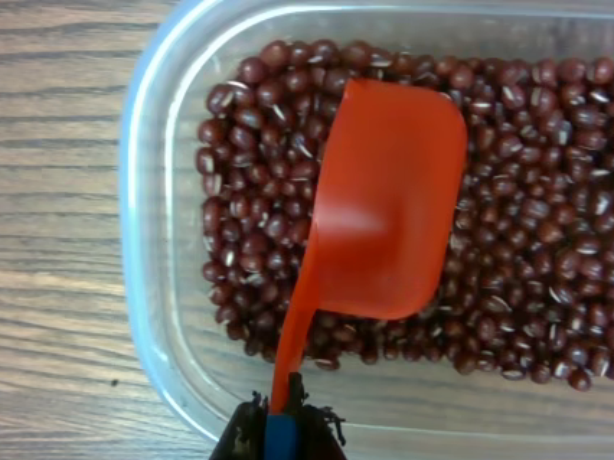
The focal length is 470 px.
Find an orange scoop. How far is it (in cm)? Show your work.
Position in the image: (392, 163)
Edge pixels: (309, 241), (440, 272)
Size in pixels = √((440 − 309)² + (272 − 241)²) = 135 px
Actual size ≈ 3.4 cm
Distance = focal length × actual size ÷ size in pixels = 470 × 3.4 ÷ 135 = 11.8 cm
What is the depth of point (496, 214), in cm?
13.4
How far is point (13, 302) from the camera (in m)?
0.188
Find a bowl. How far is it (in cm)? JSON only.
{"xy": [447, 430], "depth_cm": 19.2}
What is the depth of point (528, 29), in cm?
15.1
